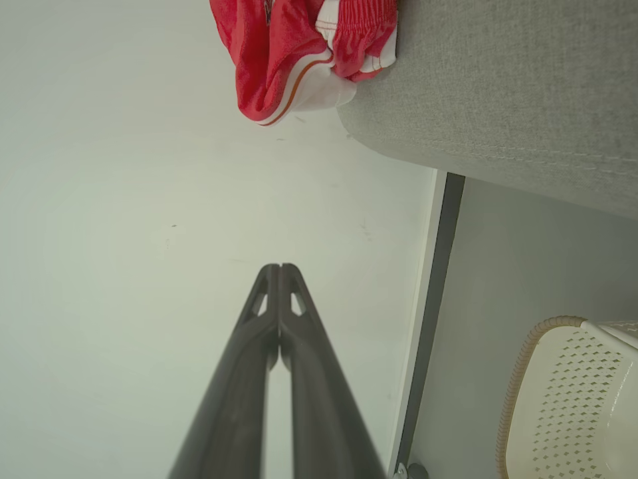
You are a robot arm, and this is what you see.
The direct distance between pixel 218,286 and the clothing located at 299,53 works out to five hundred twenty-five millimetres.
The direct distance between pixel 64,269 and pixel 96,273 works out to sixty-one millimetres.
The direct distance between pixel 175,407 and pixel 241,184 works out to five hundred ninety-eight millimetres.
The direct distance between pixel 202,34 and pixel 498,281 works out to six hundred sixty-six millimetres.
